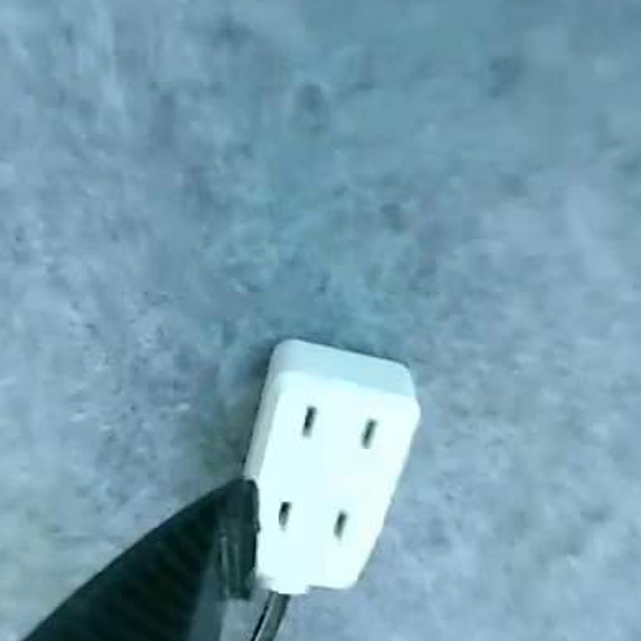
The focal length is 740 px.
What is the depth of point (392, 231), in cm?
14.6
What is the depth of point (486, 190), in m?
0.14
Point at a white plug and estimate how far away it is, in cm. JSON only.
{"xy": [340, 412], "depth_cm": 14.1}
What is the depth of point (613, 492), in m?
0.17
